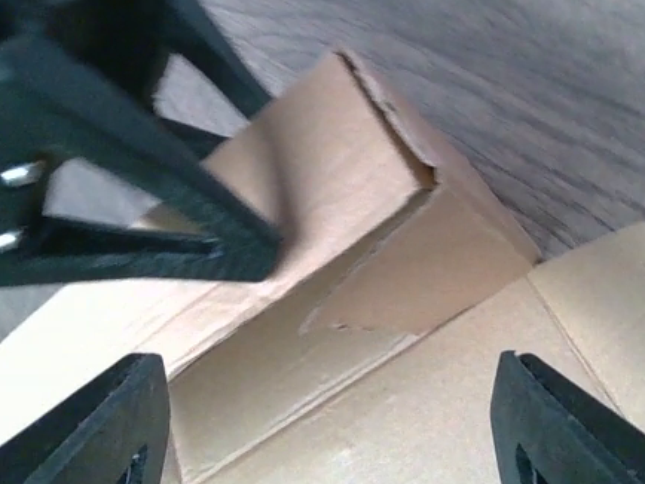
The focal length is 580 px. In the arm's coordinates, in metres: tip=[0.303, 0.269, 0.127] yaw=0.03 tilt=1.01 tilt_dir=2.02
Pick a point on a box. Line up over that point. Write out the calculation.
Box: pixel (332, 386)
Going straight down, the gripper lands at: (531, 421)
Error right in the image ≈ -0.076 m
Error up in the image ≈ 0.014 m
Image right, in the arm's axes = (cos(yaw), sin(yaw)) = (cos(0.03), sin(0.03)) = (1.000, 0.030)
Image up, in the arm's axes = (-sin(yaw), cos(yaw)) = (-0.030, 1.000)
Move = error right × image right + error up × image up = -0.076 × (1.000, 0.030) + 0.014 × (-0.030, 1.000) = (-0.076, 0.012) m
Goal = tip + move = (0.303, 0.269) + (-0.076, 0.012) = (0.227, 0.281) m
Length of the move = √((-0.076)² + 0.012²) = 0.077 m
Already lined up (within 0.02 m)? 0.077 ≥ 0.02, so no
